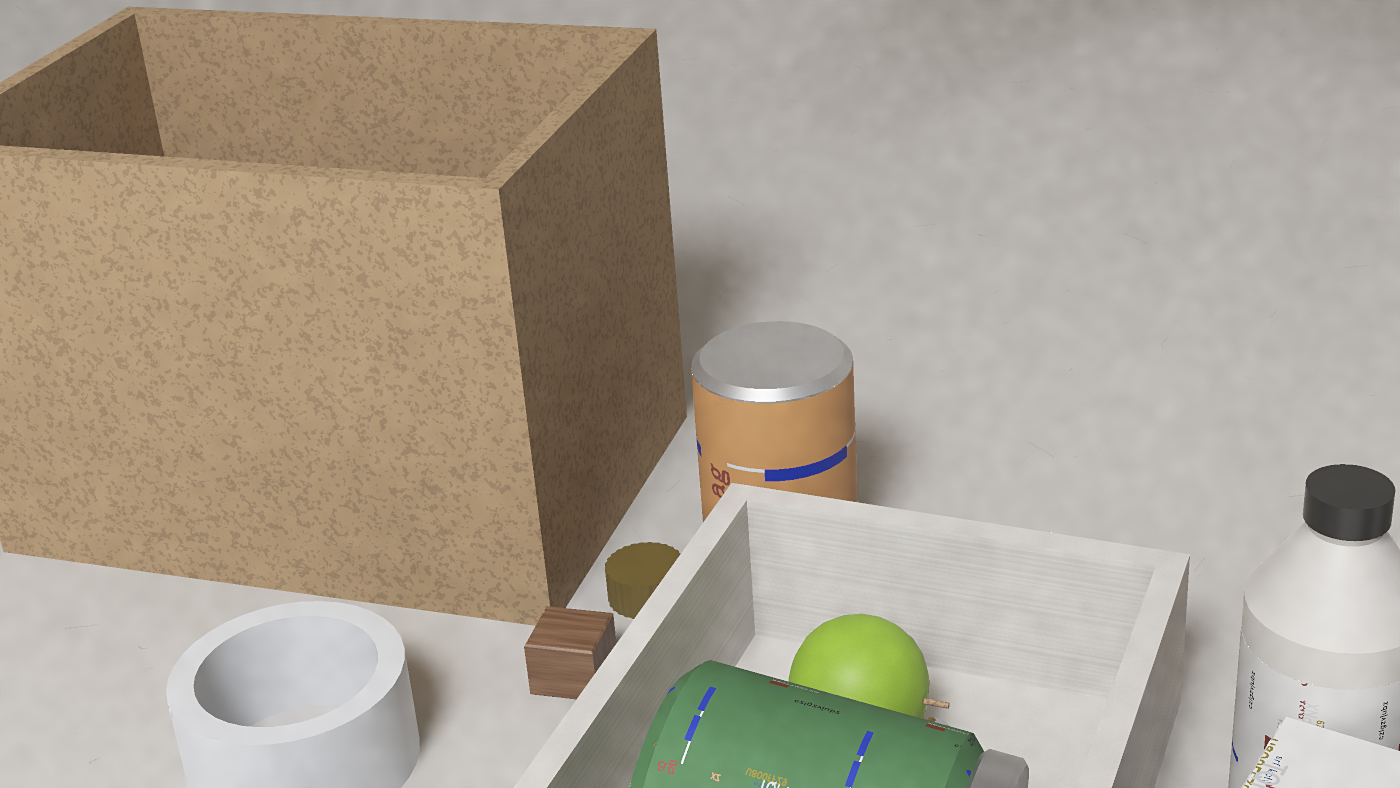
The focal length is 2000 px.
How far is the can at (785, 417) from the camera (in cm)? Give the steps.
Real size ≈ 7.3 cm
Edge pixels: (695, 424), (854, 412)
Size in the image = √((854 − 695)² + (424 − 412)²) = 159 px
Distance = focal length × real size ÷ size in the image = 2000 × 7.3 ÷ 159 = 91.8 cm
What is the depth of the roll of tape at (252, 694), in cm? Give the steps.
Real size ≈ 9.9 cm
Edge pixels: (167, 694), (411, 694)
Size in the image = 411 − 167 = 244 px
Distance = focal length × real size ÷ size in the image = 2000 × 9.9 ÷ 244 = 81.1 cm
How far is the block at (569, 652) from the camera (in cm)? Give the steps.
Real size ≈ 3.9 cm
Edge pixels: (564, 697), (574, 609)
Size in the image = √((574 − 564)² + (697 − 609)²) = 89 px
Distance = focal length × real size ÷ size in the image = 2000 × 3.9 ÷ 89 = 87.6 cm
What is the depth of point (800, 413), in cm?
88.8
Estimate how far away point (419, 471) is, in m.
0.906
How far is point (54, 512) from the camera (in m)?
0.991
